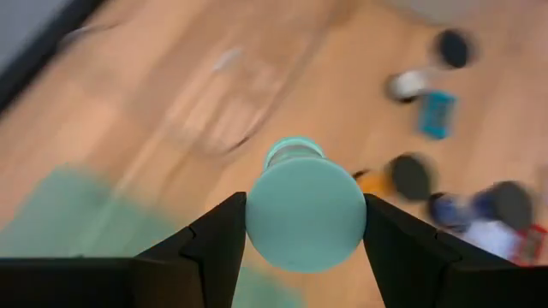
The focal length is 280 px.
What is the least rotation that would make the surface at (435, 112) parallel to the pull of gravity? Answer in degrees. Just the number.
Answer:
76
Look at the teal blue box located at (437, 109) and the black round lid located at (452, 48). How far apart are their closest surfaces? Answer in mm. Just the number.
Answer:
59
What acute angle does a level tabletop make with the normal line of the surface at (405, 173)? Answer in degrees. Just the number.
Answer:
88
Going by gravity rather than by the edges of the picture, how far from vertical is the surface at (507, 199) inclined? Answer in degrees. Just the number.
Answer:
87
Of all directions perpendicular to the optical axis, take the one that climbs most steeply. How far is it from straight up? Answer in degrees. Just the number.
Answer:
73
